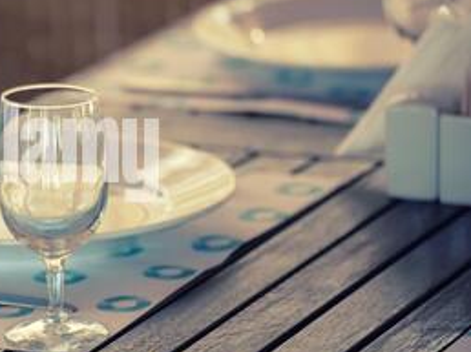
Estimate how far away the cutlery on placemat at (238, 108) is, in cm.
232.9
